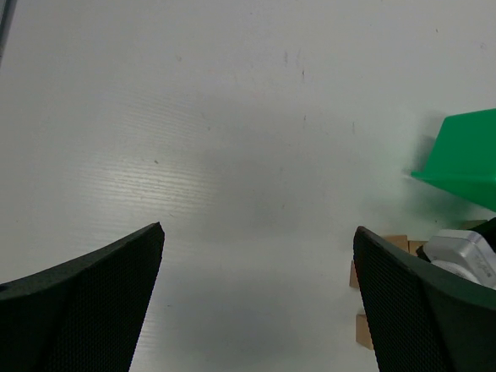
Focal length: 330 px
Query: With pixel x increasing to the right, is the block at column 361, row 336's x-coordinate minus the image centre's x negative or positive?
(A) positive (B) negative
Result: A
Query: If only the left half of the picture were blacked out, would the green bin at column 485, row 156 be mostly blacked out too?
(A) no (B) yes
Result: A
